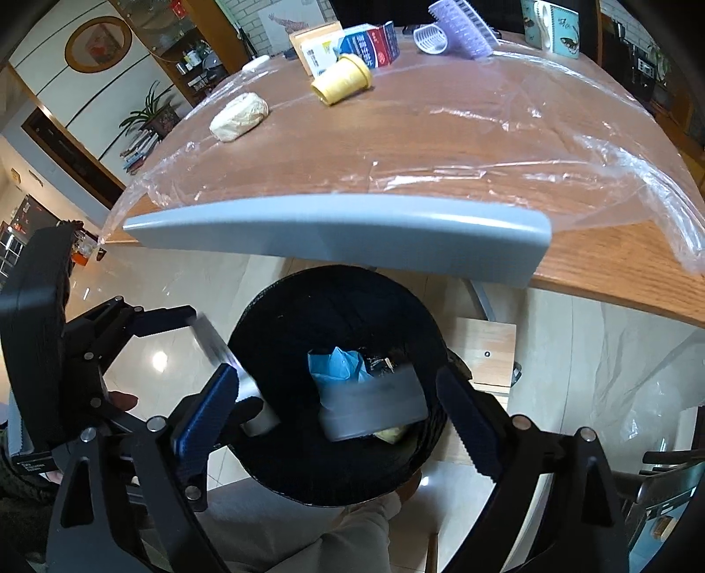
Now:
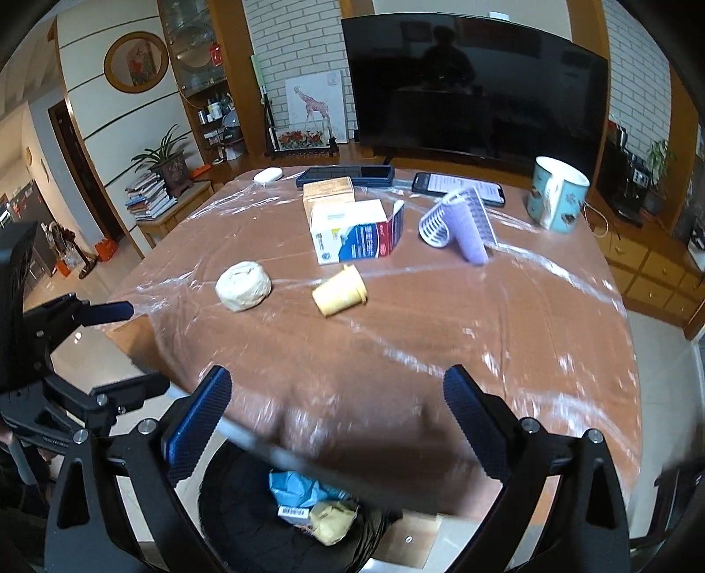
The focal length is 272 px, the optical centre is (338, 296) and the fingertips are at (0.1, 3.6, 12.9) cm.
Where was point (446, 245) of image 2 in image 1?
[447, 51]
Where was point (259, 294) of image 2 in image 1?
[256, 113]
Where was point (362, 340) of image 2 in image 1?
[375, 108]
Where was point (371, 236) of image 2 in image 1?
[365, 45]
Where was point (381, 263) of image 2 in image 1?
[382, 69]
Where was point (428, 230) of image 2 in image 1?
[426, 42]
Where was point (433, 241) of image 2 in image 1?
[433, 50]
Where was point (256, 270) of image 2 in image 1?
[250, 95]
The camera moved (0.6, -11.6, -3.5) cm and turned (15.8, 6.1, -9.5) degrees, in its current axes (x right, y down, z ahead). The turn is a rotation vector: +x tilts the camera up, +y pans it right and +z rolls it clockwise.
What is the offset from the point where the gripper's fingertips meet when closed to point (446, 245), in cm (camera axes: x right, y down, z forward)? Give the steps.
Same point in image 1: (447, 51)
Lens distortion: too large to triangulate
Depth by eye ~ 28.6 cm
Right of the camera ~ 12.1 cm
Down from the camera ~ -5.8 cm
Offset = (right, down, depth) - fingertips = (12.1, -5.8, 28.6) - (0.1, 3.6, 12.9) = (12.0, -9.4, 15.7) cm
Between the fingers? no
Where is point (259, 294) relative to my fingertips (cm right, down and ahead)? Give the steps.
Same point in image 1: (256, 113)
Lens distortion: too large to triangulate
Depth by eye ~ 26.1 cm
Right of the camera ~ -7.8 cm
Down from the camera ~ -0.2 cm
Offset = (right, down, depth) - fingertips = (-7.8, -0.2, 26.1) - (0.1, 3.6, 12.9) = (-7.9, -3.8, 13.2) cm
Between the fingers? no
